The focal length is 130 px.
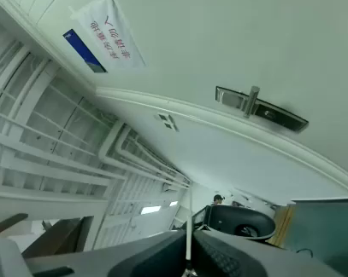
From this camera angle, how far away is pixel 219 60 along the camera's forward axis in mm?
358

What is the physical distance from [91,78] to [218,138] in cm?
100.9

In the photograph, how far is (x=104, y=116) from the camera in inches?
65.88

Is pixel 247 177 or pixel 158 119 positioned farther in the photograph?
pixel 247 177

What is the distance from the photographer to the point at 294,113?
33.3 cm

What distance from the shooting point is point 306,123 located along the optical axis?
12.69 inches

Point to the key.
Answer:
(188, 226)

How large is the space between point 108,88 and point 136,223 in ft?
10.085

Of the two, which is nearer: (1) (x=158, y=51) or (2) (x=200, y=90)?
(1) (x=158, y=51)

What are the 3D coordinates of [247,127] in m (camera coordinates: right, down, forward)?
(0.333, -0.062, 0.541)

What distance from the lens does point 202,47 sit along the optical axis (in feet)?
1.156

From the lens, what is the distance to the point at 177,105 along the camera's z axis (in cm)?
69.6

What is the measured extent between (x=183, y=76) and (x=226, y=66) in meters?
0.181

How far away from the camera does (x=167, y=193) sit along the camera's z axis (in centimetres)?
366.3

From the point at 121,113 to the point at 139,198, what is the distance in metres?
2.204

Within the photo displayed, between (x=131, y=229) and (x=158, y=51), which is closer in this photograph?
(x=158, y=51)

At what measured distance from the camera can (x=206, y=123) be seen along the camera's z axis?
0.668 metres

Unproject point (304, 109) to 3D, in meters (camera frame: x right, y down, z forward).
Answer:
(0.401, -0.117, 0.297)
